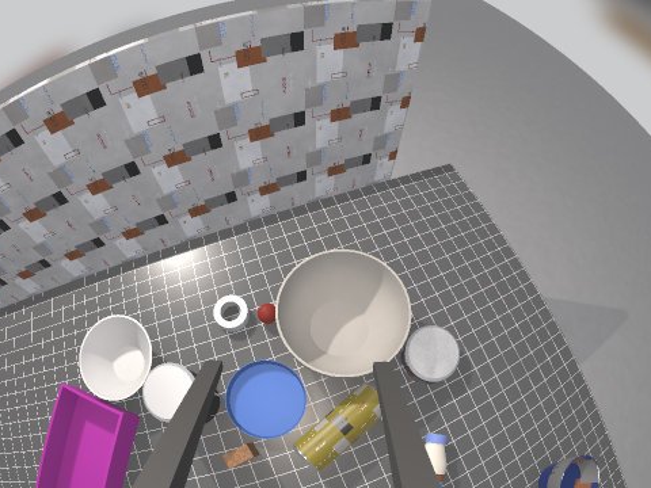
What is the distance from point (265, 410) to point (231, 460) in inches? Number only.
4
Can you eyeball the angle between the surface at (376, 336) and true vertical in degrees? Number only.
49
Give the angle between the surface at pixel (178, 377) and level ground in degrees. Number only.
1
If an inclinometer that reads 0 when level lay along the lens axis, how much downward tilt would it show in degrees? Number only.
59
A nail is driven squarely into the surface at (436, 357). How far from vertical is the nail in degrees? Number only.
0
